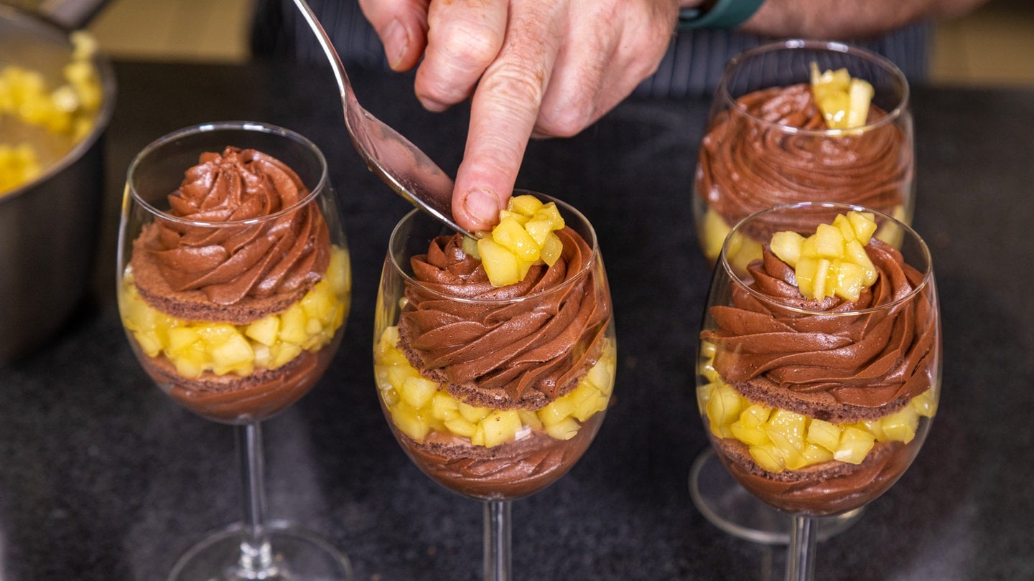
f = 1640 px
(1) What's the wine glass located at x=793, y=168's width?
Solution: I'd estimate 0.083 m.
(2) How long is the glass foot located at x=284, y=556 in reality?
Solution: It measures roughly 0.063 m.
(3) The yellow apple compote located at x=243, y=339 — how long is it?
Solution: About 0.071 m, I think.
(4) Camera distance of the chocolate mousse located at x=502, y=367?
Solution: 0.501 m or so.
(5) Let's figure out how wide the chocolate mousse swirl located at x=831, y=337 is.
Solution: Around 0.073 m, I'd say.
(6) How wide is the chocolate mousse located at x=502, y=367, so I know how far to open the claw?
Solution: About 0.073 m, judging by the image.
